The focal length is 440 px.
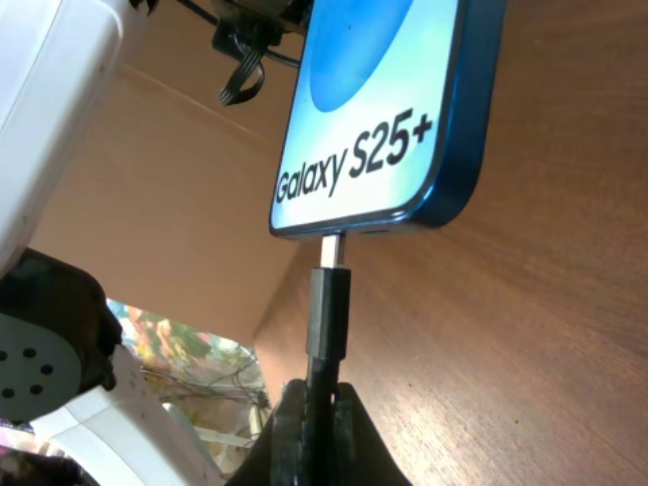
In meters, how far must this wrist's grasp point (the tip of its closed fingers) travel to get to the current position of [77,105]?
0.216

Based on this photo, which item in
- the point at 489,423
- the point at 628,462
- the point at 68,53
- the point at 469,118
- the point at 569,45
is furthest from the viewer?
the point at 569,45

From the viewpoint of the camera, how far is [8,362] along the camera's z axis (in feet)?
0.773

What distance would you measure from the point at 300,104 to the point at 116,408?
26.4 centimetres

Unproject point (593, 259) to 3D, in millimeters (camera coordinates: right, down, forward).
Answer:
(215, 14, 345)

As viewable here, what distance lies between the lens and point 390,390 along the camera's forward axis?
49.2 centimetres

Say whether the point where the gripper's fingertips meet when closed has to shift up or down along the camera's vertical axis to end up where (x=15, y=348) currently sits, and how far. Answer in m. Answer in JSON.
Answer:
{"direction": "down", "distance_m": 0.022}

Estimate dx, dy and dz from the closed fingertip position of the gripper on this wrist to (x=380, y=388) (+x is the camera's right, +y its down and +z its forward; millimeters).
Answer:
(64, 134, 413)

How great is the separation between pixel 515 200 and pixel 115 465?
0.415 metres

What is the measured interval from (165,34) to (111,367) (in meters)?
0.645

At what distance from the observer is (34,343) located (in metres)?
0.237

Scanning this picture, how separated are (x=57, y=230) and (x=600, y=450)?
0.855 meters

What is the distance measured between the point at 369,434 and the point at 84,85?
236 millimetres

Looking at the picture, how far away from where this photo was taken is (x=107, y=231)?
81.6cm

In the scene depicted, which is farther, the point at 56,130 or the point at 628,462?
the point at 628,462

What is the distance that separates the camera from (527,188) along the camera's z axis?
0.434m

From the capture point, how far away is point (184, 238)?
2.802ft

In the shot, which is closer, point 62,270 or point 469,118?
point 469,118

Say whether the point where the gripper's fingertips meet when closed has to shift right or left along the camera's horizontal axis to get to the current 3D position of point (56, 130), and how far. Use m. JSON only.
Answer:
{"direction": "left", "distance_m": 0.140}

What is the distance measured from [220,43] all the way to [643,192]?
0.344m

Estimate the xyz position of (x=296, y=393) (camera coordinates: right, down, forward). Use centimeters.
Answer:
(-0.5, 2.9, 8.4)

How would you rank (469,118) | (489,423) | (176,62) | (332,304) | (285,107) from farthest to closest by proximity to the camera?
(285,107), (176,62), (489,423), (332,304), (469,118)

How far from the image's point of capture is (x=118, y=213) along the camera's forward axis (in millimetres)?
812

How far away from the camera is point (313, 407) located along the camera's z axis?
0.273ft

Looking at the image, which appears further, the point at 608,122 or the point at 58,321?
the point at 608,122

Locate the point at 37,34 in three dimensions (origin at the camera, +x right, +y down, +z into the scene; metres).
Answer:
(-0.140, -0.102, 0.212)

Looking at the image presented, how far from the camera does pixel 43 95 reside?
0.722ft
